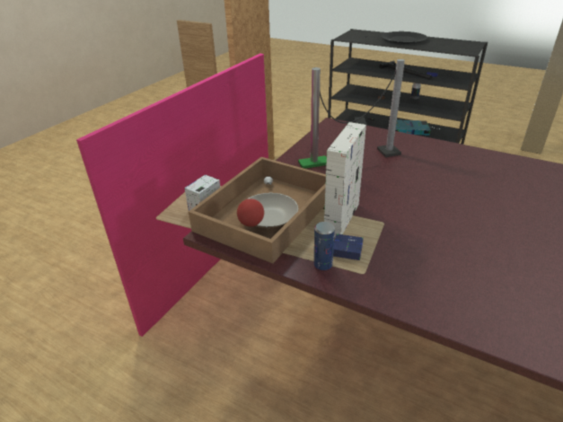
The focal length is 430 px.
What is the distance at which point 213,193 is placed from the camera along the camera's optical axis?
1.381 meters

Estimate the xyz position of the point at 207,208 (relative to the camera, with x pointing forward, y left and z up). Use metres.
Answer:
(1.364, 0.233, 0.007)

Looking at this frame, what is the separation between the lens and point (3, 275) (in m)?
2.165

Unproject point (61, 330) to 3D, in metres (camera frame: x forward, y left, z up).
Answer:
(1.870, 0.947, -0.516)

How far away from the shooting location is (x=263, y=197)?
143.7 centimetres

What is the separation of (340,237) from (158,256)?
0.864m

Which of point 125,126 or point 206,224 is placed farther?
point 125,126

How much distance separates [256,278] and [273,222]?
801 millimetres

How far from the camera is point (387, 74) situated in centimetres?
244.3

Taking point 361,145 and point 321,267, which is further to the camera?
point 361,145

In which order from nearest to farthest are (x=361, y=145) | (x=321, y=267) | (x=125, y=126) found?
(x=321, y=267), (x=361, y=145), (x=125, y=126)

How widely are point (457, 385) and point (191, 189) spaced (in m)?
1.211

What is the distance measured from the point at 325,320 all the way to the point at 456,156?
0.875 m

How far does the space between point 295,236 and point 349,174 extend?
24.8cm

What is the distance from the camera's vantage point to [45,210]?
8.615ft

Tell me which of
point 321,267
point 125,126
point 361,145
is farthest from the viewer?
point 125,126

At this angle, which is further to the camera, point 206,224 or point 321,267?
point 206,224

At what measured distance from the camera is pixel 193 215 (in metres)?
1.296

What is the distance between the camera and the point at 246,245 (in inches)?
48.65

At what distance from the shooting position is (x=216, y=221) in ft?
4.126

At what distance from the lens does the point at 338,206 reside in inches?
48.39

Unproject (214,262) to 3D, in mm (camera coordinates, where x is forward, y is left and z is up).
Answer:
(2176, 339, -260)

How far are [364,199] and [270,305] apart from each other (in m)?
0.754
